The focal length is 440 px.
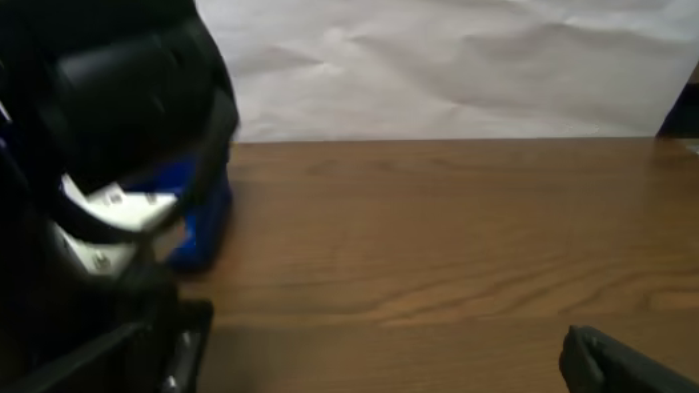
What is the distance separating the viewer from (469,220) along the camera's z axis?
44.4 cm

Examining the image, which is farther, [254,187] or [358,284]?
[254,187]

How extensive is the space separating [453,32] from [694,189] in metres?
0.34

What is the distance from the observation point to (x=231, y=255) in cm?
39.6

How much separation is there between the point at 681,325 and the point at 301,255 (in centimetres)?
30.7

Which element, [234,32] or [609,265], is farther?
[234,32]

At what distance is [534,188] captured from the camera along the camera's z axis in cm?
50.3

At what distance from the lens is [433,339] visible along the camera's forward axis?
312 mm

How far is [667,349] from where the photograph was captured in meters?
0.30

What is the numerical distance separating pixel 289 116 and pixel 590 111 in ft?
1.36

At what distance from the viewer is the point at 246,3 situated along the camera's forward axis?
0.49 meters

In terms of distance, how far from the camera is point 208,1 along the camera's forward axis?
491 millimetres

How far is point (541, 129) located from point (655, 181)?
156mm

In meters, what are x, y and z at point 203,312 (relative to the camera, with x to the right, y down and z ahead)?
(-0.069, 0.055, 0.209)

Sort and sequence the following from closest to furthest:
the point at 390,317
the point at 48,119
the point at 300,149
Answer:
the point at 48,119 → the point at 390,317 → the point at 300,149

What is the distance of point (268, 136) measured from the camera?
0.58 meters

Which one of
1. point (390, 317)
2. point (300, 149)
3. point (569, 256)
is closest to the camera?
point (390, 317)

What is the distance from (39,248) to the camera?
0.468 feet

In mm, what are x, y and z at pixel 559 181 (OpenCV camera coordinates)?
(254, -18, 516)

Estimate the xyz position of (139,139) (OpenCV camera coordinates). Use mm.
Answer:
(-55, -15, 116)

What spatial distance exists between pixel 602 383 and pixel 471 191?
42.6 centimetres

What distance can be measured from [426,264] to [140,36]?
312 mm

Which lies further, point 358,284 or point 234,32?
point 234,32
